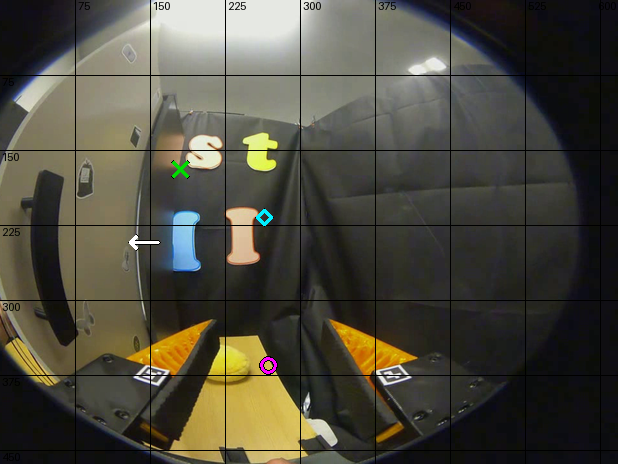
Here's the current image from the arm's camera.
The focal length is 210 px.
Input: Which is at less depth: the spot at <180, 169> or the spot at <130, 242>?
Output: It looks like the spot at <130, 242> is nearer.
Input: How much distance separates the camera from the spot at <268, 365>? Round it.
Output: The camera is 50 cm from the spot at <268, 365>.
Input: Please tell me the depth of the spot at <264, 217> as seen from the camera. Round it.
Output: Its depth is about 83 cm.
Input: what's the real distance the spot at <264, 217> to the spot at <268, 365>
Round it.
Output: Around 62 cm, point to point.
